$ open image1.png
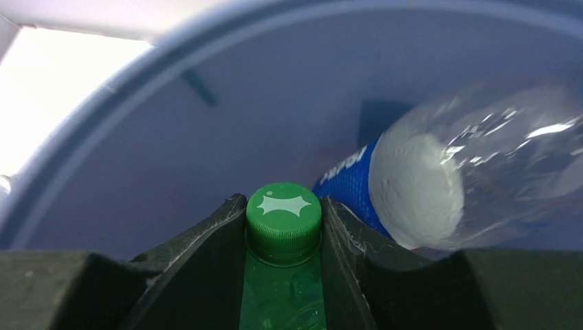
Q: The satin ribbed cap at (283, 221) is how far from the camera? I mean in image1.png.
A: 10.9cm.
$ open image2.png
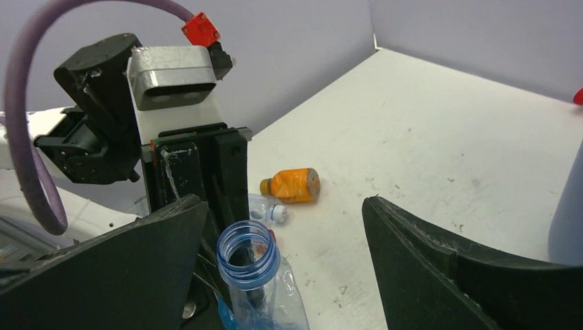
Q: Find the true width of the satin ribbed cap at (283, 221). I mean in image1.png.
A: Around 2.7cm, I'd say.
